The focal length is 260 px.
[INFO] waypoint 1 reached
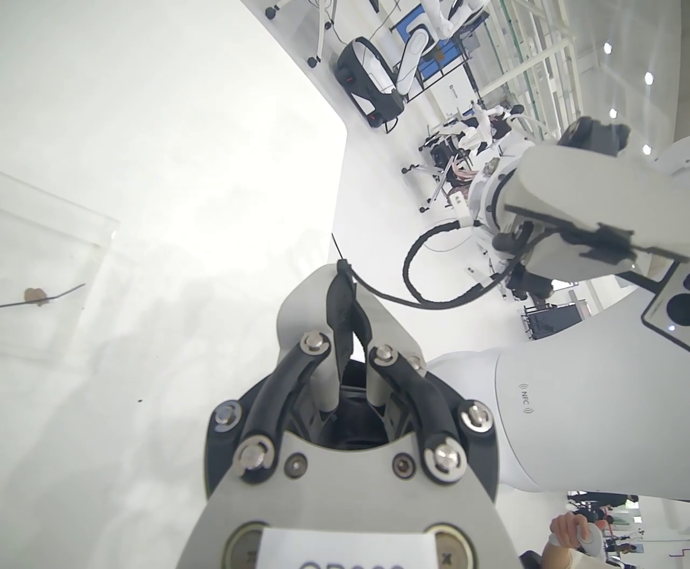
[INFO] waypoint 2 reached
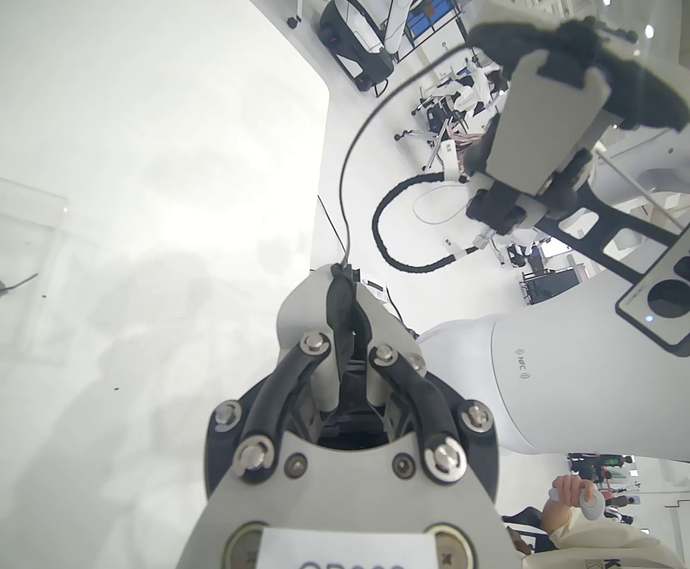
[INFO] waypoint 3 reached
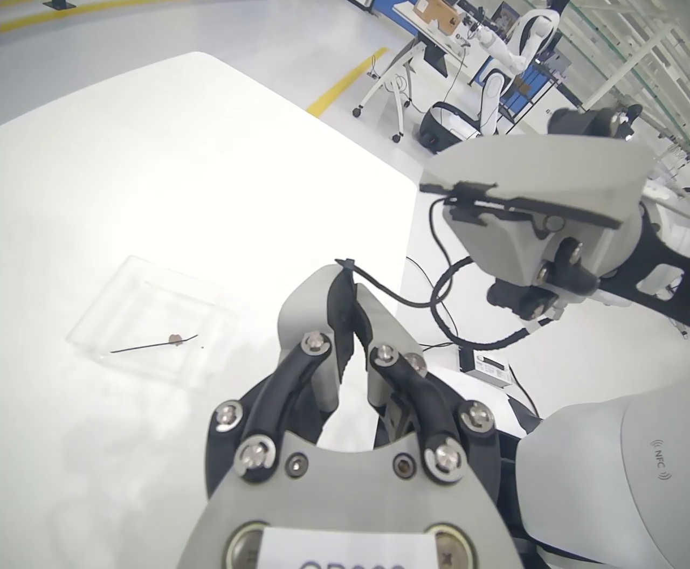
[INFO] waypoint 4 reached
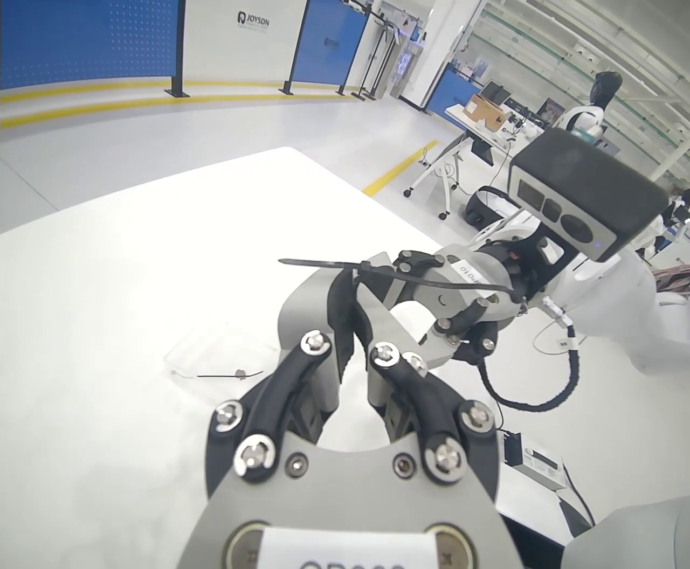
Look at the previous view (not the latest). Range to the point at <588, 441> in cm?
28.7 centimeters
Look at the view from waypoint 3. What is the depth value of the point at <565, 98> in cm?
416.4 centimeters
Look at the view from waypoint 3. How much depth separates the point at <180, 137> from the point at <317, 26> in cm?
260.4 centimeters
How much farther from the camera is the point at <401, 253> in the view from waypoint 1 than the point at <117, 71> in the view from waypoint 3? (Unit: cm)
100.5 centimeters
